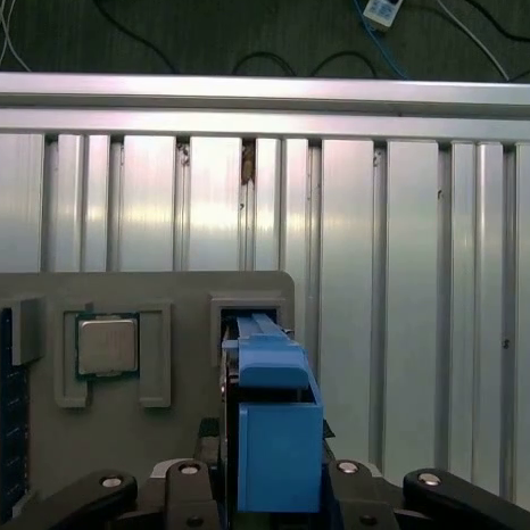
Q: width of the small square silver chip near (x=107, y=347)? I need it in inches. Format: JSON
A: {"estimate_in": 1.3}
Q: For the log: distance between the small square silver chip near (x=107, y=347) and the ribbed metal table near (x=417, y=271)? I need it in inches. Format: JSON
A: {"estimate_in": 7.4}
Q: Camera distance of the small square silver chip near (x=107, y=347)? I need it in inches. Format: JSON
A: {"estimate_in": 9.9}
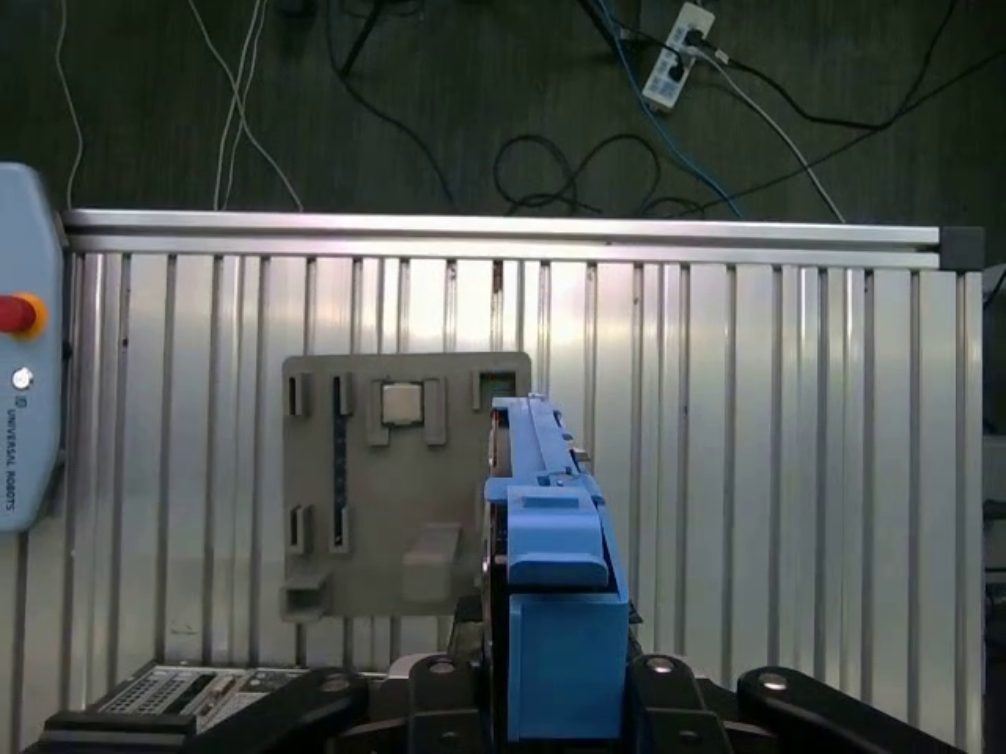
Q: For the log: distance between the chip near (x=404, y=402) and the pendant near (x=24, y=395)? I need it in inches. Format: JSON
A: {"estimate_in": 11.9}
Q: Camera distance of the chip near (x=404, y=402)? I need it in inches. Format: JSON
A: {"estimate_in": 20.2}
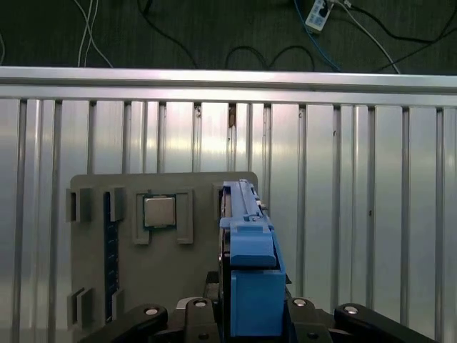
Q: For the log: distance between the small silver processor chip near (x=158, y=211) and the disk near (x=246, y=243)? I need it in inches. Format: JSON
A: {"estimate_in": 8.2}
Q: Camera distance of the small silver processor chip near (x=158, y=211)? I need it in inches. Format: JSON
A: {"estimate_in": 11.9}
